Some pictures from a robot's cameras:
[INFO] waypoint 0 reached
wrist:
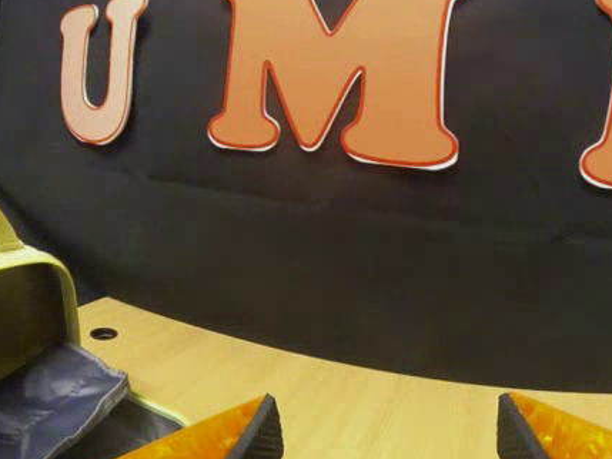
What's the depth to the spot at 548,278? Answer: About 51.2 centimeters
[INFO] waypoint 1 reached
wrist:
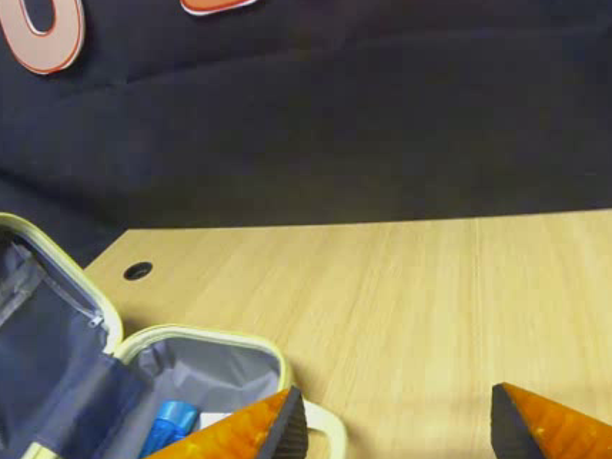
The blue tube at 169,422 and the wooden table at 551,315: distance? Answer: About 40.0 centimeters
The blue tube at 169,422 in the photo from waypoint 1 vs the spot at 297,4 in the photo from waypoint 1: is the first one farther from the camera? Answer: No
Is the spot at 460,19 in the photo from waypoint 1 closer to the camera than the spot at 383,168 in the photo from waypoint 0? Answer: Yes
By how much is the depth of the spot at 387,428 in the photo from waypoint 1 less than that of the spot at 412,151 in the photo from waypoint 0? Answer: 15.7 centimeters
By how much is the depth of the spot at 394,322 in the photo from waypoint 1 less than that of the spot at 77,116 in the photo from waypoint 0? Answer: 25.5 centimeters
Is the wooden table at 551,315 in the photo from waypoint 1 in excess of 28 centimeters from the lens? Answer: Yes
